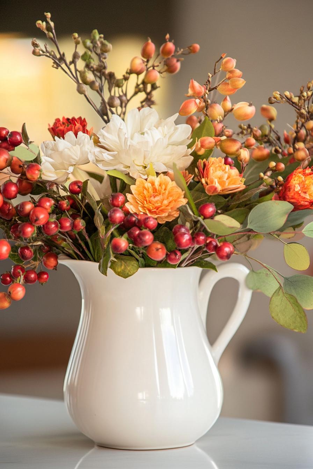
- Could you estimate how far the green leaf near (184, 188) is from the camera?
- 0.78 m
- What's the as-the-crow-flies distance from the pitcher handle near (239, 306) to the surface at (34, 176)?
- 0.31 m
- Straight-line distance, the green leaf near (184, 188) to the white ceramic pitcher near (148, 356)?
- 0.20 m
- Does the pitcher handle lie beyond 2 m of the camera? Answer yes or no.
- no
